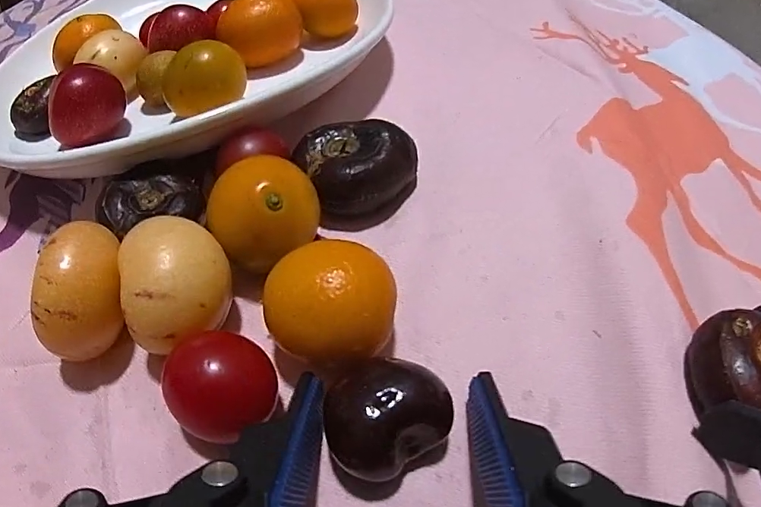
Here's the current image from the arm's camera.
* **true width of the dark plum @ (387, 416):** 0.032 metres
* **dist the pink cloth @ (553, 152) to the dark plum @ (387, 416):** 0.144 metres
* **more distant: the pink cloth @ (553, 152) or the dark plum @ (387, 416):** The pink cloth
